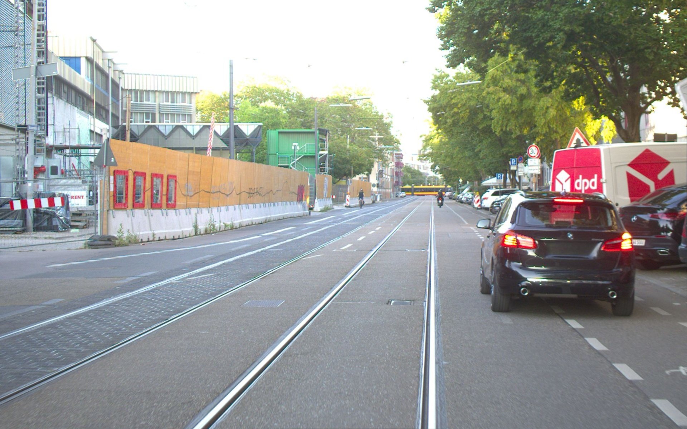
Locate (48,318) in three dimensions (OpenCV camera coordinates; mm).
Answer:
(-3513, 1295, 14716)

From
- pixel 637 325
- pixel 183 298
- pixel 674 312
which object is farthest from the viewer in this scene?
pixel 183 298

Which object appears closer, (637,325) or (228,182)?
(637,325)

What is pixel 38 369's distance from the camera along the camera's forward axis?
1053 centimetres

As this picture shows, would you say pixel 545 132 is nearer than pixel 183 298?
No

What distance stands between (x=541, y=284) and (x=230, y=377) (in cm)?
595

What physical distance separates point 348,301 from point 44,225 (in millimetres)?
25935

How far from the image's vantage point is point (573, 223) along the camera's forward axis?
15460 millimetres

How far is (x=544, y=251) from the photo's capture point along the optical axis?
49.2ft

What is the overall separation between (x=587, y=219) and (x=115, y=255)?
1536 cm

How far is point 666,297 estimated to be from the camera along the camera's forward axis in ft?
60.1

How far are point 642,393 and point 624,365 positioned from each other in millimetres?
1449

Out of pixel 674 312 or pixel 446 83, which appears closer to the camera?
pixel 674 312

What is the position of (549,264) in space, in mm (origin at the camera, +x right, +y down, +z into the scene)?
(2541, 657, 14997)

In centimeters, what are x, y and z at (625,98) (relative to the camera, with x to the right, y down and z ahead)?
(917, -359, 3958)

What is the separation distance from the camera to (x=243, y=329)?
528 inches

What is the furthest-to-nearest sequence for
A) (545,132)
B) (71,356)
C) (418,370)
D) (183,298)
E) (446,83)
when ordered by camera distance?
1. (446,83)
2. (545,132)
3. (183,298)
4. (71,356)
5. (418,370)

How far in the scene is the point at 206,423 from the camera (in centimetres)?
803

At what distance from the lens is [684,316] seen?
609 inches

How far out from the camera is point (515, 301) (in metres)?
15.4

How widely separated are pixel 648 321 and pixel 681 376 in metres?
4.36

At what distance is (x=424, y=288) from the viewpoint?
1901 cm

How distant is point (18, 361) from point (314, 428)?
4219 mm
